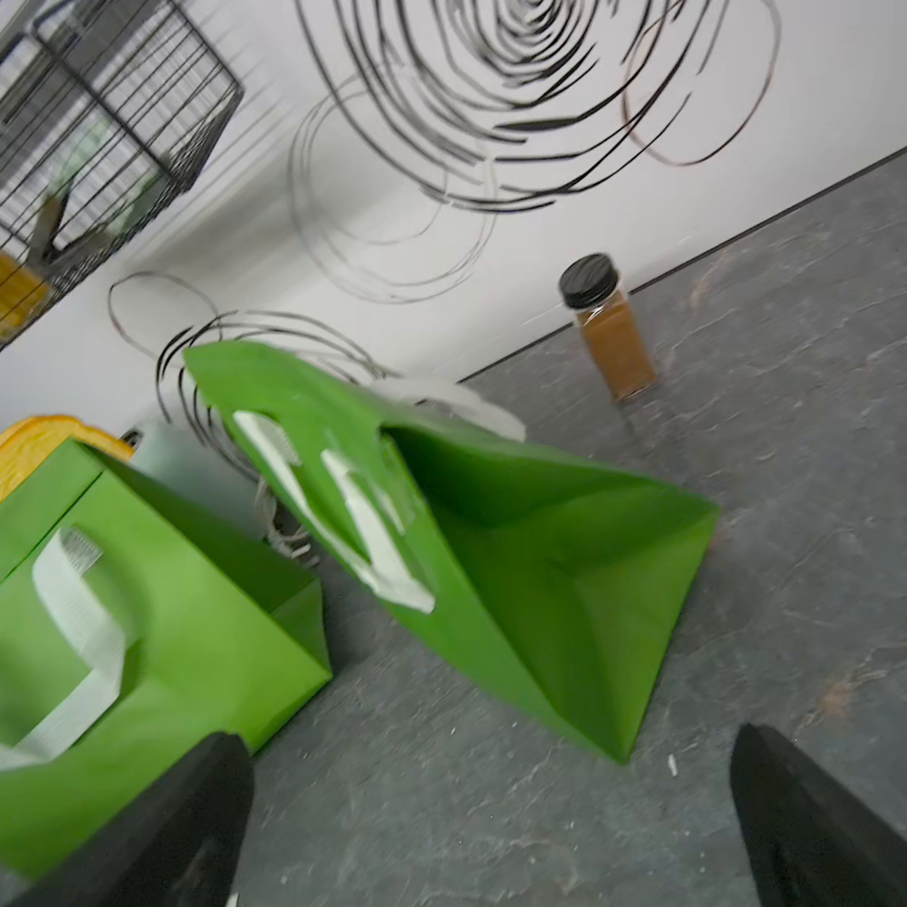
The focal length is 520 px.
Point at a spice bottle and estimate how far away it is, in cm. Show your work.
Position in the image: (594, 299)
Opposite edges: (577, 260), (642, 388)
Apparent span = sqrt((642 - 577)^2 + (388 - 260)^2) = 144 px
Real span: about 11.0 cm
Depth = focal length * real span / apparent span = 520 * 11.0 / 144 = 39.7 cm
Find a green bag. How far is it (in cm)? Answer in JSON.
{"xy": [163, 643], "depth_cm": 36.3}
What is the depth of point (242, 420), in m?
0.281
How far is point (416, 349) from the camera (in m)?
0.604
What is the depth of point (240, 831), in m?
0.092
